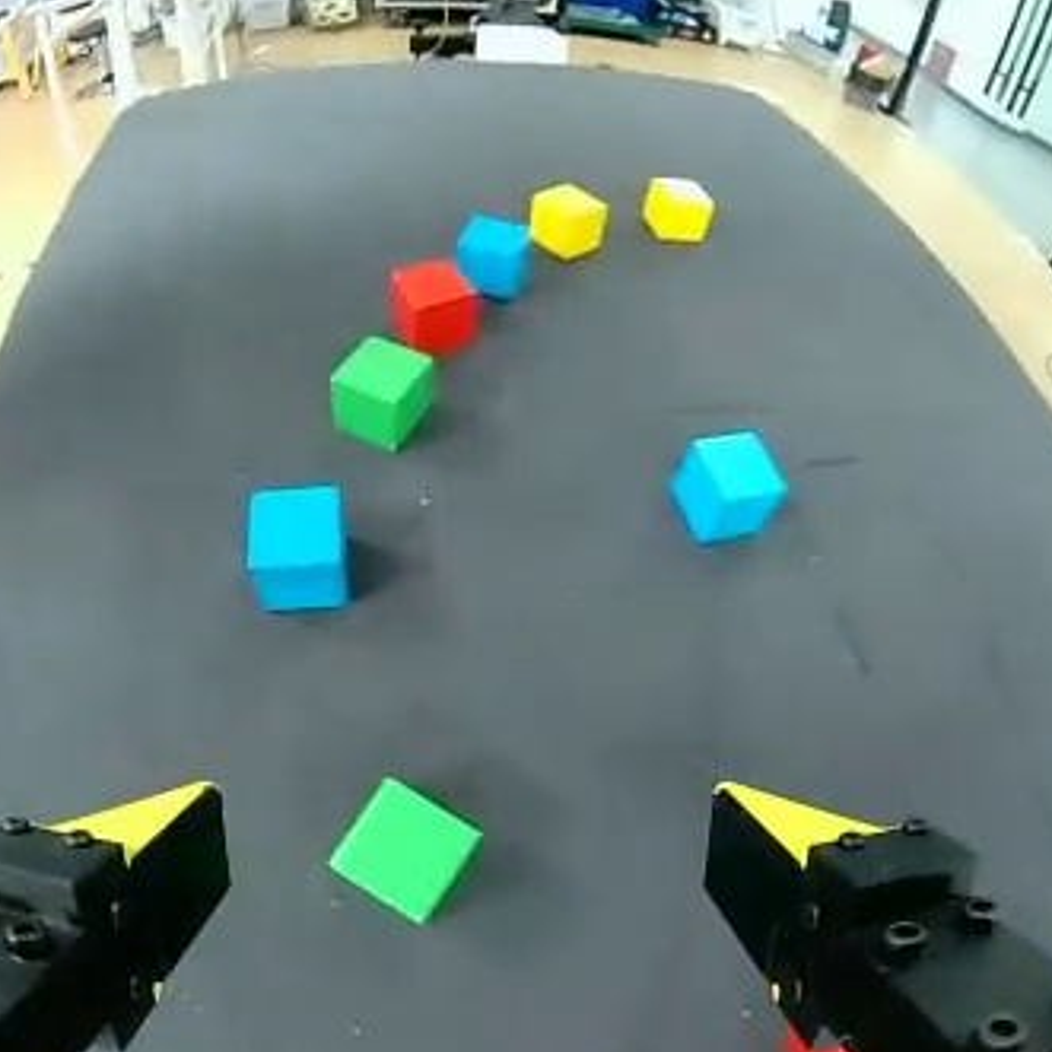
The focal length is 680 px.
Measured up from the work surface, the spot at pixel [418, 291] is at 1.1 inches.
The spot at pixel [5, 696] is 0.0 inches above the work surface.
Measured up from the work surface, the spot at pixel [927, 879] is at 5.6 inches.
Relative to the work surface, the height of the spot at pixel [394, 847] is 1.1 inches.
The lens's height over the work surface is 8.2 inches.
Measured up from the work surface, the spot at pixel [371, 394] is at 1.0 inches.
